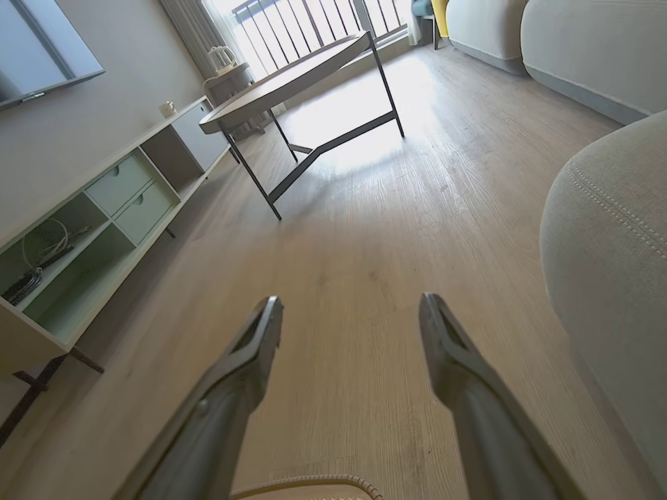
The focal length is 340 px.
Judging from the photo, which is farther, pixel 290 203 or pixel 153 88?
pixel 153 88

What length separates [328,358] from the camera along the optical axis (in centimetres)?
78.0

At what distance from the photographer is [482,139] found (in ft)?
3.921

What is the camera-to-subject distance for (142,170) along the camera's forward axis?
1.629 m

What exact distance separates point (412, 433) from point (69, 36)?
247.3 centimetres

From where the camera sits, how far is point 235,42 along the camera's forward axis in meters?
3.059

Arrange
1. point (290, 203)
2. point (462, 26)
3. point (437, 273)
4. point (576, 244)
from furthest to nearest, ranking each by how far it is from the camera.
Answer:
point (462, 26), point (290, 203), point (437, 273), point (576, 244)

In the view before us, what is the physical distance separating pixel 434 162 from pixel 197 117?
1.593m

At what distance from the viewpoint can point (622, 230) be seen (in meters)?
0.294

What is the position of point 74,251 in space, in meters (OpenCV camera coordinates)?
(-0.920, 0.006, 1.242)

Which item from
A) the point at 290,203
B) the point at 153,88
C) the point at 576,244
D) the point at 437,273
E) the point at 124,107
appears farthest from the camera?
the point at 153,88

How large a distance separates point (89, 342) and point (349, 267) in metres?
1.197

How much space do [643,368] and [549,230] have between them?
18.7cm

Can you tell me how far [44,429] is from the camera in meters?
1.116

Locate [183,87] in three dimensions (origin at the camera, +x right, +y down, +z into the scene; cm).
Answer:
(-120.7, -131.5, 279.9)

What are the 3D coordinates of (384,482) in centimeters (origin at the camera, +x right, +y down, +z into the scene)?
(7.9, 36.2, 53.0)

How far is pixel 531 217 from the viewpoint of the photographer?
0.808 metres

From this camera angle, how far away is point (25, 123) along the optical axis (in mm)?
1542

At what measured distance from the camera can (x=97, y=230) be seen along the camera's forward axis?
1335mm

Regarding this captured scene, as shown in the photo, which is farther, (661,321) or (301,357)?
(301,357)

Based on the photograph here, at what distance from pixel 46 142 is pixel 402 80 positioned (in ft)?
6.599

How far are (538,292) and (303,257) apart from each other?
710 millimetres

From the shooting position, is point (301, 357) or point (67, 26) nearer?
point (301, 357)
